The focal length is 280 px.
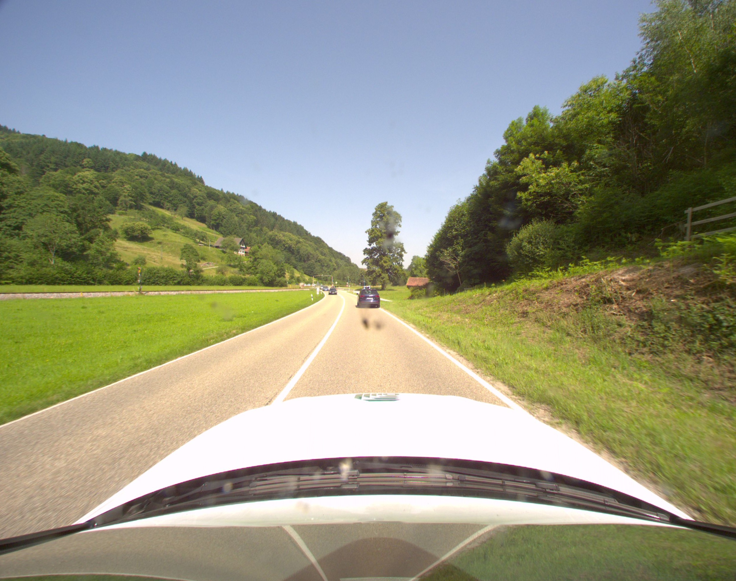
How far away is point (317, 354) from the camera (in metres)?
6.51

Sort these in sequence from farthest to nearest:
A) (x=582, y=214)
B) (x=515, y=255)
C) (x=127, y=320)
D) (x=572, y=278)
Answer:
(x=127, y=320), (x=515, y=255), (x=582, y=214), (x=572, y=278)

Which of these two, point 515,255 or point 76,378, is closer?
point 76,378

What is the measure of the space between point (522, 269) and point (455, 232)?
388 inches

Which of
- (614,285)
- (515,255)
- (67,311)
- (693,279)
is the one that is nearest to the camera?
(693,279)

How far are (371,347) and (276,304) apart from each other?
103 ft

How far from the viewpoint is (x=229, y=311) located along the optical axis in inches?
1010

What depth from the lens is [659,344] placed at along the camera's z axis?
5.21 metres

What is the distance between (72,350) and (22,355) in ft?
4.29

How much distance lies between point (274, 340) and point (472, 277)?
22.2m

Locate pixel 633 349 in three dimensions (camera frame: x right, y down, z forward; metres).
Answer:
(5.13, 1.17, 5.42)

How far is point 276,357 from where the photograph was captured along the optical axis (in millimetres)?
6330

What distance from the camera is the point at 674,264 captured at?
21.5ft

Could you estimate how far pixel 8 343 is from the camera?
11.0 metres

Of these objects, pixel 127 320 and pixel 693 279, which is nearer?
pixel 693 279

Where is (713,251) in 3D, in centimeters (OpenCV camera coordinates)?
(745, -80, 603)

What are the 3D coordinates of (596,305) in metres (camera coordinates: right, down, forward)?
(5.71, 0.42, 7.06)

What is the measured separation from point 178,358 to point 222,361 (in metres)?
1.33

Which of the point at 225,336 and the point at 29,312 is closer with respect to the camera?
the point at 225,336

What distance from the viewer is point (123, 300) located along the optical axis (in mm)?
36057

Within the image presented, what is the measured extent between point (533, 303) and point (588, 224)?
7327 millimetres

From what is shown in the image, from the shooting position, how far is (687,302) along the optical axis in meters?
5.34

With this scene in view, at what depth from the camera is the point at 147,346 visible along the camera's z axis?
9414 mm
